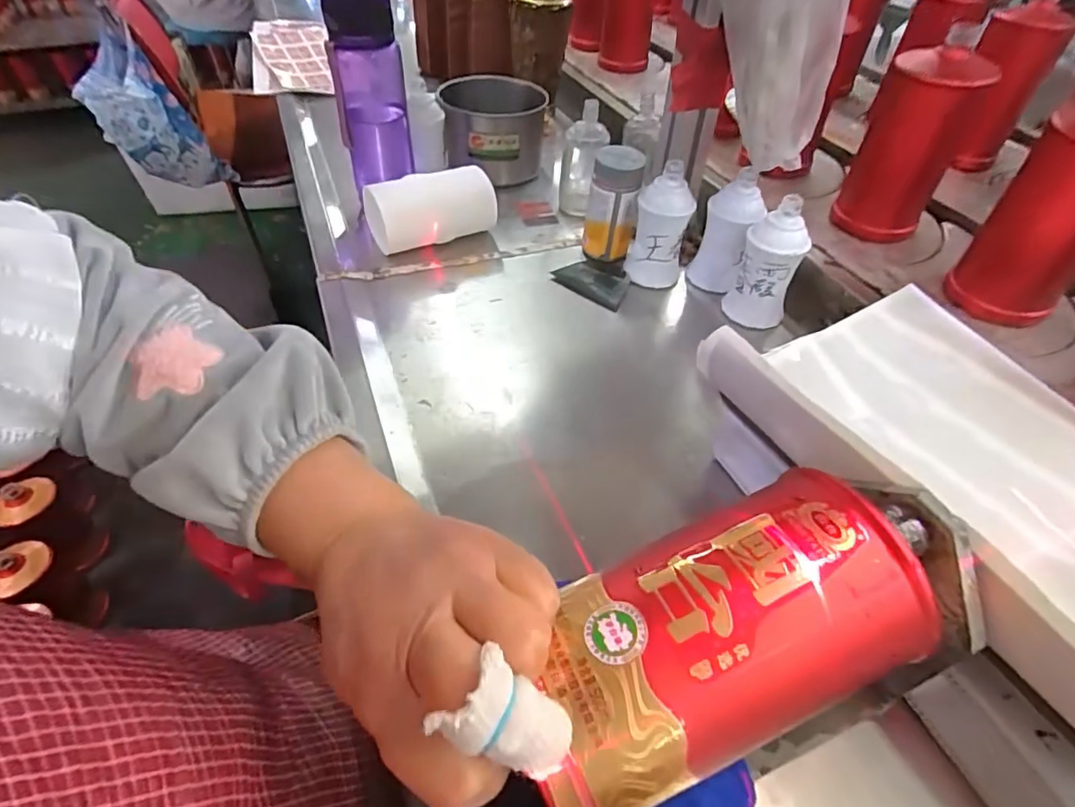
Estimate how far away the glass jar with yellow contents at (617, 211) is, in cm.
58.3
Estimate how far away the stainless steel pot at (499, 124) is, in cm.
72.2
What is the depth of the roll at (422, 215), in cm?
60.1
